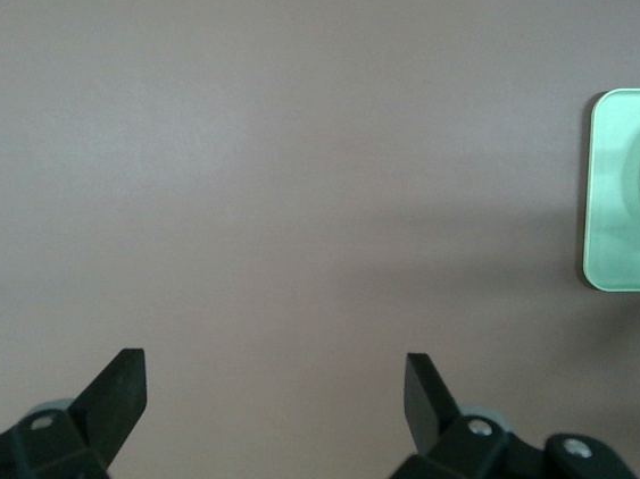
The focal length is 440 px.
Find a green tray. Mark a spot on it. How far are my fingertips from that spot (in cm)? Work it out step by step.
Where the fingertips would meet: pixel (276, 377), depth ≈ 16.4 cm
Green tray: pixel (624, 191), depth ≈ 57.8 cm
Forward = object depth - fingertip depth = 57.8 - 16.4 = 41.4 cm
Right of the fingertips ≈ 43.5 cm
Down from the fingertips ≈ -8.9 cm
Distance = sqrt(forward^2 + right^2 + down^2) = sqrt(41.4^2 + 43.5^2 + (-8.9)^2) = 60.7 cm
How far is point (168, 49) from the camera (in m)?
0.565
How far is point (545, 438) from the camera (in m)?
0.606
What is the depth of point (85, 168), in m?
0.577
